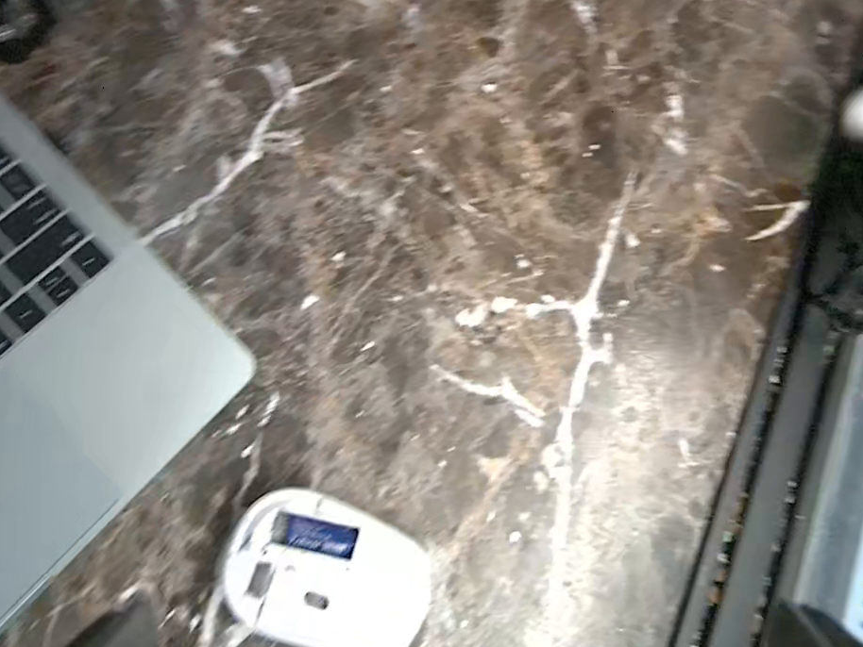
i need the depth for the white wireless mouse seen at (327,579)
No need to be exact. It's roughly 29 cm from the lens.
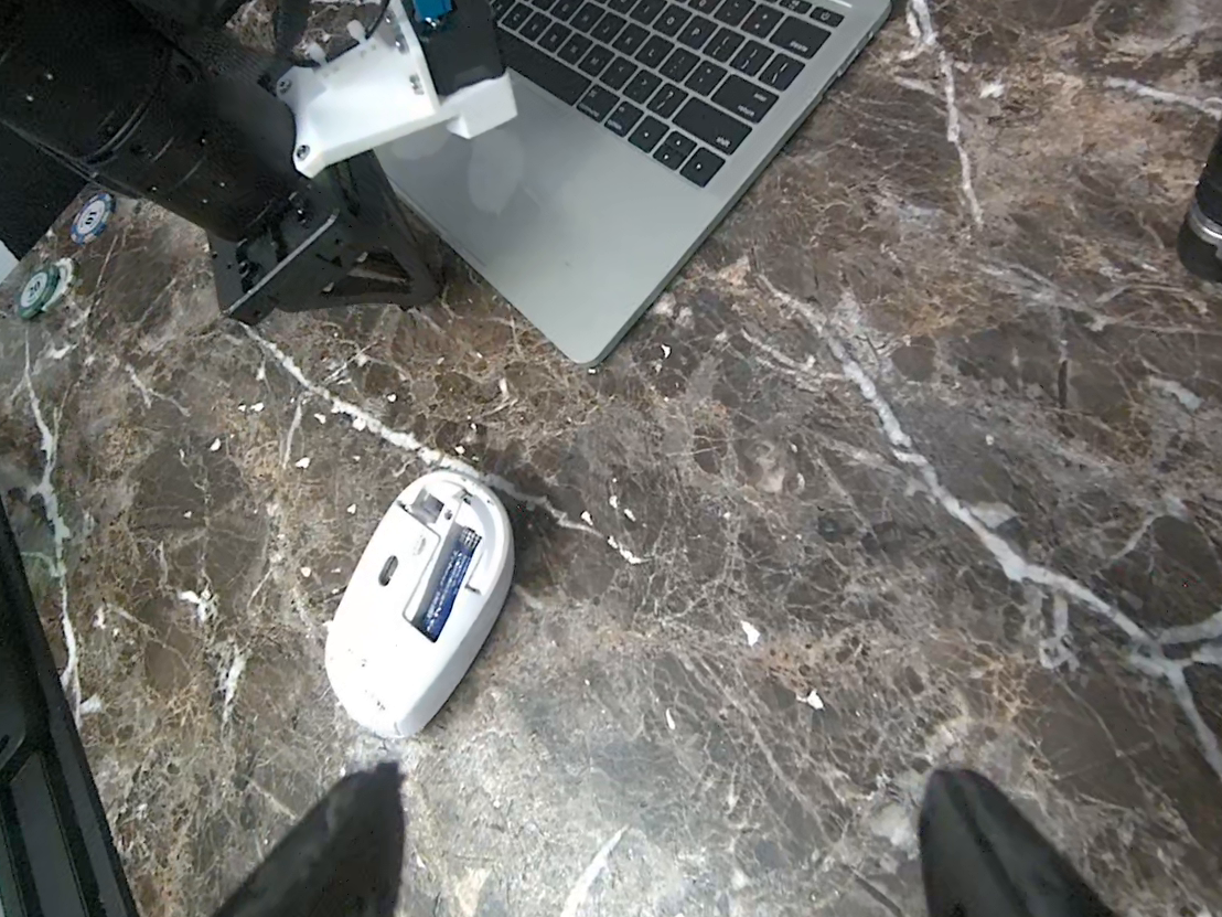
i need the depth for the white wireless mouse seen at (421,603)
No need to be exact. It's roughly 29 cm from the lens.
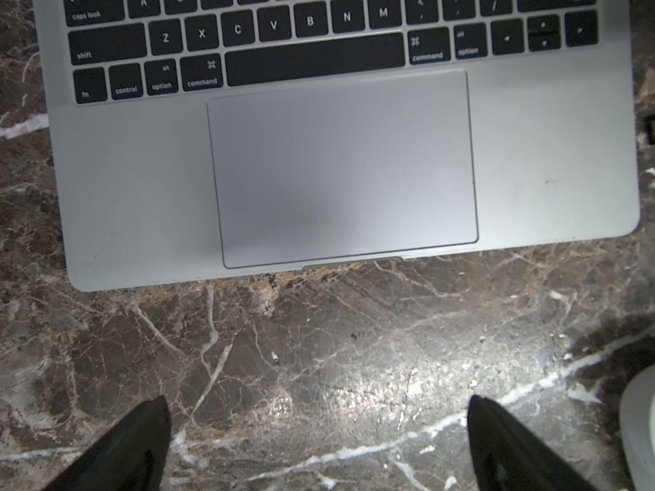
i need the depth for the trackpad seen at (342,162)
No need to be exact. It's roughly 17 cm from the lens.
